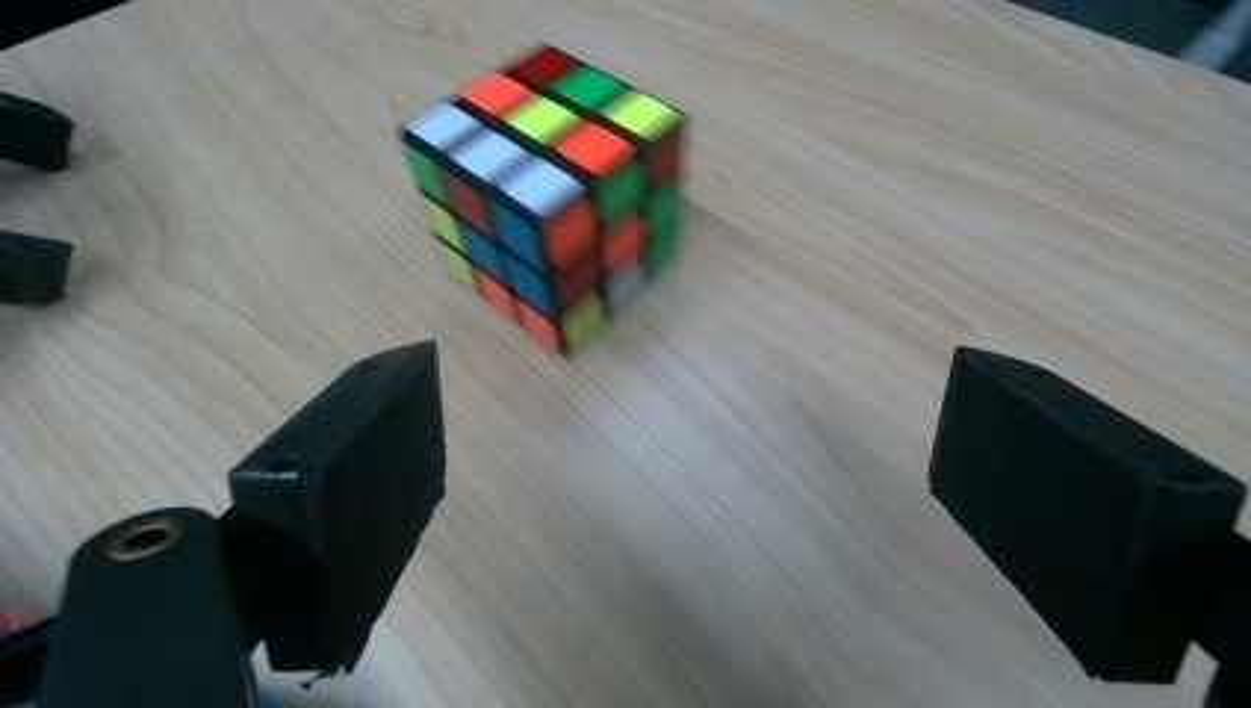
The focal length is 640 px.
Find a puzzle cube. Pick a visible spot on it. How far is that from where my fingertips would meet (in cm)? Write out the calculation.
Where the fingertips would meet: pixel (675, 390), depth ≈ 11.2 cm
Puzzle cube: pixel (544, 154), depth ≈ 16.3 cm
Ahead = object depth - fingertip depth = 16.3 - 11.2 = 5.1 cm
Right of the fingertips ≈ -2.9 cm
Down from the fingertips ≈ -5.7 cm
Total distance = sqrt(ahead^2 + right^2 + down^2) = sqrt(5.1^2 + (-2.9)^2 + (-5.7)^2) = 8.2 cm
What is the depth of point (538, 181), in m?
0.158
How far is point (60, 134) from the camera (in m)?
0.244
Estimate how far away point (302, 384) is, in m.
0.193
